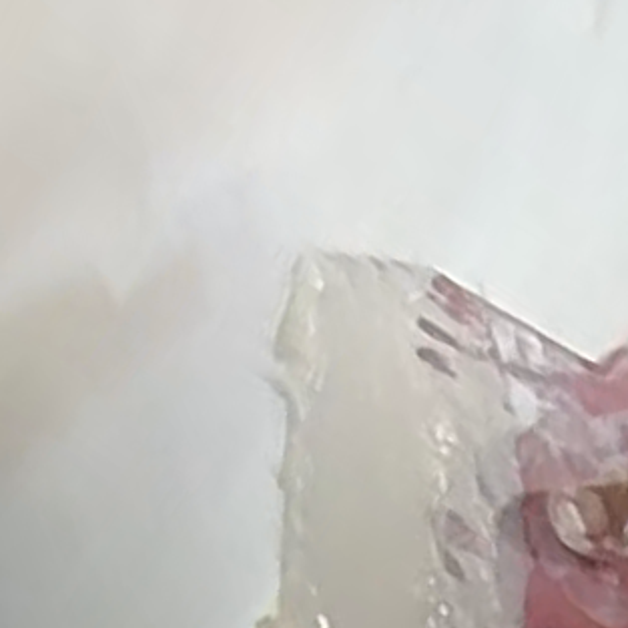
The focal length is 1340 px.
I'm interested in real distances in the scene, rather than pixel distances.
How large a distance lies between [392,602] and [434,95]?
4.692 ft

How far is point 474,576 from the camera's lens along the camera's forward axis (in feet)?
1.016

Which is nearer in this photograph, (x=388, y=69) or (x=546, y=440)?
(x=546, y=440)

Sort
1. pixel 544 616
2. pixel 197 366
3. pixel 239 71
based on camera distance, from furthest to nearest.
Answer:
pixel 239 71, pixel 197 366, pixel 544 616

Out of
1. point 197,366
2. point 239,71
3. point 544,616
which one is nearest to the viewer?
point 544,616

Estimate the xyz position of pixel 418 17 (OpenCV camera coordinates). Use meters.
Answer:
(0.132, -0.372, 1.709)

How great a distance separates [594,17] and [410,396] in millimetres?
1446

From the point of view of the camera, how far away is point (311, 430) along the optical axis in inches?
12.06

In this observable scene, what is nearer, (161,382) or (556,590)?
(556,590)

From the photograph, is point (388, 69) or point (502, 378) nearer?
point (502, 378)

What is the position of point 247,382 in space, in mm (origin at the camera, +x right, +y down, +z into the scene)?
(-78, 81, 1586)

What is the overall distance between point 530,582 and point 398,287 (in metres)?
0.078

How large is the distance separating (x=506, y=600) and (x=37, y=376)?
1.420m

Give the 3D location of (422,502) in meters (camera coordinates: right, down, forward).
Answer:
(0.025, 0.044, 0.311)

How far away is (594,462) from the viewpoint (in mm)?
325

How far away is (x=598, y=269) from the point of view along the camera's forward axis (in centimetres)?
166.2

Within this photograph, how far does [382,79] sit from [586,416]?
1431mm

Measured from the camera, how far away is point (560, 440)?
324 mm

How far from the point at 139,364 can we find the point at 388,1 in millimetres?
552

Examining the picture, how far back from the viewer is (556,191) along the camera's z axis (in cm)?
171.2

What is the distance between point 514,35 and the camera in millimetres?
1673

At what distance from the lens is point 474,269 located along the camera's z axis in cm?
171.7

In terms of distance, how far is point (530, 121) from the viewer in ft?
5.671
